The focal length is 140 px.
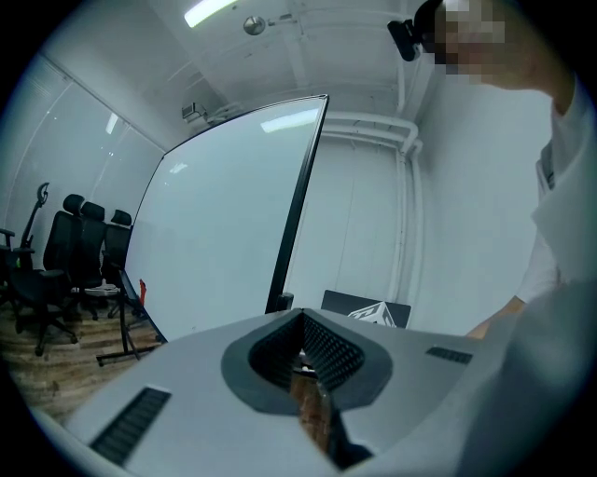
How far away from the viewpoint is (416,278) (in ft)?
3.41

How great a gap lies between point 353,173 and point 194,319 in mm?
1742

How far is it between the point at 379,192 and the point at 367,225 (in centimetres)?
41.1

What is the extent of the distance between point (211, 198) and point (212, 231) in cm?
10.1

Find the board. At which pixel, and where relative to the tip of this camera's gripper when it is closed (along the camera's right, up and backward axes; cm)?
(224, 215), offset (-18.6, 10.7, -20.1)

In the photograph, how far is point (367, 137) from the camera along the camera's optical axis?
4.549ft

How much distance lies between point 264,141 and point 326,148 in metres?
1.60

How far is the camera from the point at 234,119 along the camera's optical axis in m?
0.44

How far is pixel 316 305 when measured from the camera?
1.26 meters

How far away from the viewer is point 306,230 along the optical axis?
1.44 metres

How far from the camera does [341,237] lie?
1.35m

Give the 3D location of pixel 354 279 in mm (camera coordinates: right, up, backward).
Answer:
(514, -395, -1240)

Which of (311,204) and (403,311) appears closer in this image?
(403,311)

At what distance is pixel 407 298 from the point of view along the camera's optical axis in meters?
1.04

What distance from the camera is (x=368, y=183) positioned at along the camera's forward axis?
4.585 feet

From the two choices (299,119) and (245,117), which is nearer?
(299,119)

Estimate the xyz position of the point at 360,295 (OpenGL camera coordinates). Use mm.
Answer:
(570, -539, -1193)

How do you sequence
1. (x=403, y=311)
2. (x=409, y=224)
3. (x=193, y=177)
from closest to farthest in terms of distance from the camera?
1. (x=193, y=177)
2. (x=403, y=311)
3. (x=409, y=224)
